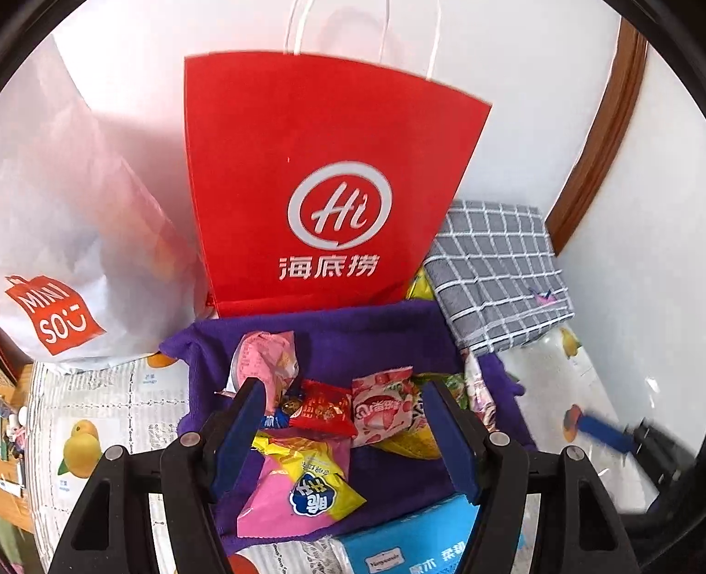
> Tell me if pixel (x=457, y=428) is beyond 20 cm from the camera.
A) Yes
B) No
B
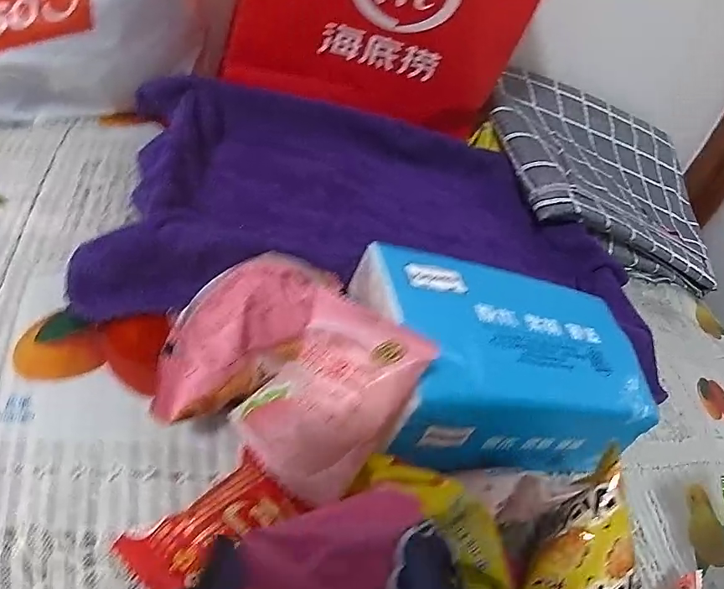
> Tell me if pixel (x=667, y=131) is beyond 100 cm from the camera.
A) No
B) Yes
A
